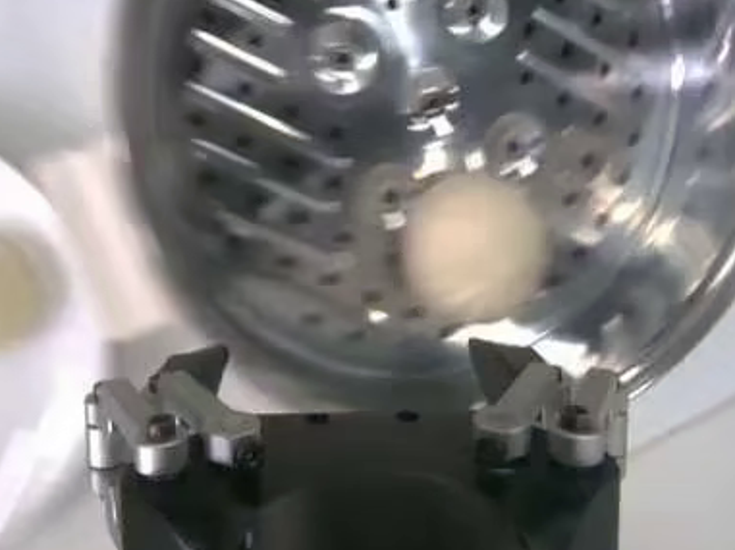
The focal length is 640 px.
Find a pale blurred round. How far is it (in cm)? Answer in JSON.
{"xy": [469, 244], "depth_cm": 29.2}
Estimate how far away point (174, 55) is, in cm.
29.8
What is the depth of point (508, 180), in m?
0.339
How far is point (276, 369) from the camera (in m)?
0.296
